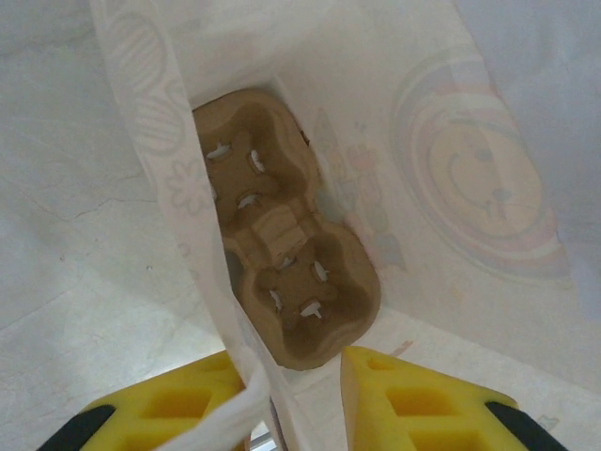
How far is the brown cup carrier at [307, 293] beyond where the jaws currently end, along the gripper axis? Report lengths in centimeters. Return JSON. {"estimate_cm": 19.5}
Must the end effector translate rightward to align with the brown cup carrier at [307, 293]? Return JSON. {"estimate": true}
